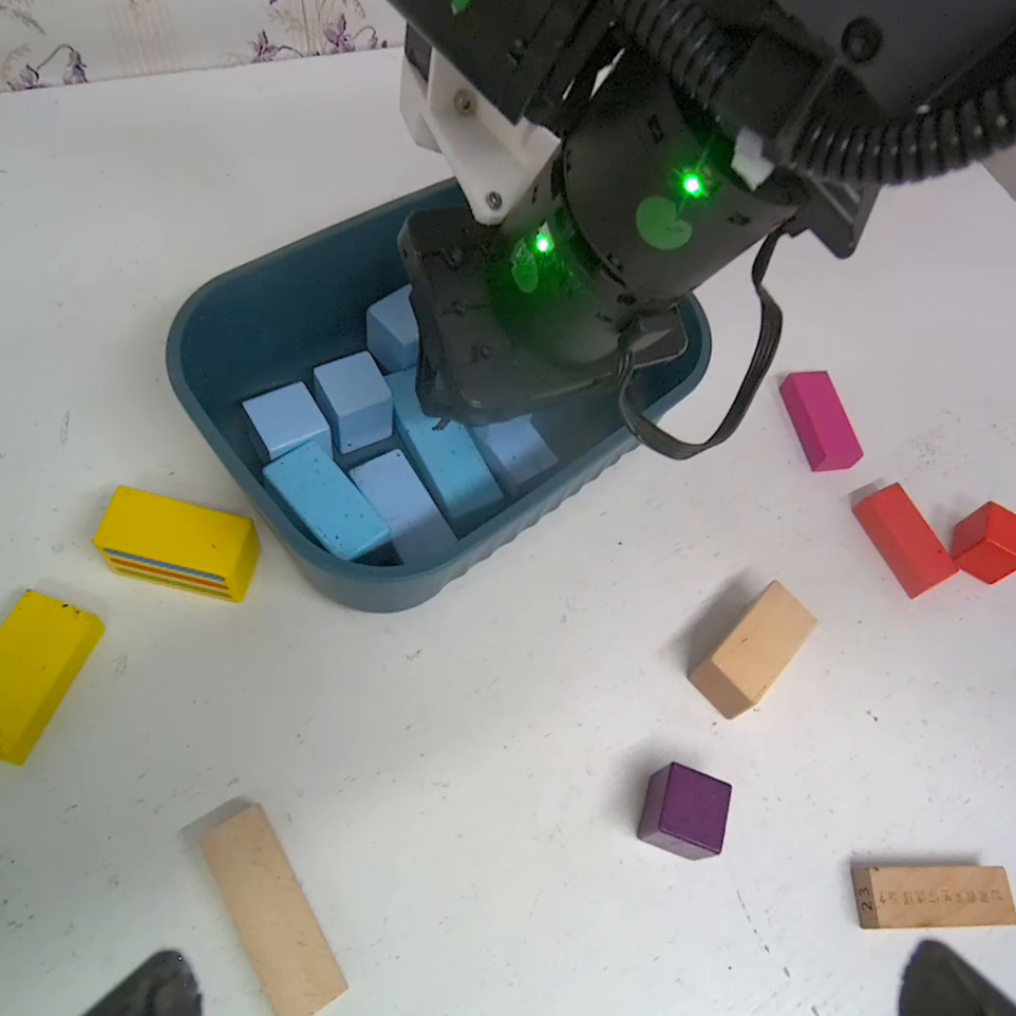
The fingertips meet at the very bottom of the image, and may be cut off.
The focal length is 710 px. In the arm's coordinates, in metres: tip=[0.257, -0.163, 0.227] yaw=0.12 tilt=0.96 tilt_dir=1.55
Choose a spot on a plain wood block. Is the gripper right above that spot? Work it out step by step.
Plain wood block: pixel (281, 935)
Where the gripper would land: (446, 977)
Offset right in the image ≈ -0.063 m
Offset up in the image ≈ 0.014 m
Image right, in the arm's axes = (cos(yaw), sin(yaw)) = (cos(0.12), sin(0.12)) = (0.993, 0.120)
Image up, in the arm's axes = (-sin(yaw), cos(yaw)) = (-0.120, 0.993)
Move = offset right * image right + offset up * image up = -0.063 * (0.993, 0.120) + 0.014 * (-0.120, 0.993) = (-0.064, 0.006) m
Target = tip + move = (0.257, -0.163) + (-0.064, 0.006) = (0.193, -0.157) m
Distance to move = sqrt((-0.064)^2 + 0.006^2) = 0.064 m
Lined up (within 0.02 m)? 0.064 >= 0.02, so no
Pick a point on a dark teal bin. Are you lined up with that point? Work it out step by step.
Dark teal bin: pixel (274, 318)
Where the gripper would land: (446, 977)
Offset right in the image ≈ -0.103 m
Offset up in the image ≈ 0.266 m
Image right, in the arm's axes = (cos(yaw), sin(yaw)) = (cos(0.12), sin(0.12)) = (0.993, 0.120)
Image up, in the arm's axes = (-sin(yaw), cos(yaw)) = (-0.120, 0.993)
Move = offset right * image right + offset up * image up = -0.103 * (0.993, 0.120) + 0.266 * (-0.120, 0.993) = (-0.134, 0.252) m
Target = tip + move = (0.257, -0.163) + (-0.134, 0.252) = (0.123, 0.089) m
Distance to move = sqrt((-0.134)^2 + 0.252^2) = 0.285 m
Lined up (within 0.02 m)? 0.285 >= 0.02, so no
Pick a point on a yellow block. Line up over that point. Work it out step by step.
Yellow block: pixel (13, 688)
Where the gripper would land: (446, 977)
Offset right in the image ≈ -0.176 m
Offset up in the image ≈ 0.095 m
Image right, in the arm's axes = (cos(yaw), sin(yaw)) = (cos(0.12), sin(0.12)) = (0.993, 0.120)
Image up, in the arm's axes = (-sin(yaw), cos(yaw)) = (-0.120, 0.993)
Move = offset right * image right + offset up * image up = -0.176 * (0.993, 0.120) + 0.095 * (-0.120, 0.993) = (-0.186, 0.073) m
Target = tip + move = (0.257, -0.163) + (-0.186, 0.073) = (0.071, -0.090) m
Distance to move = sqrt((-0.186)^2 + 0.073^2) = 0.200 m
Lined up to begin with (within 0.02 m)? 0.200 >= 0.02, so no
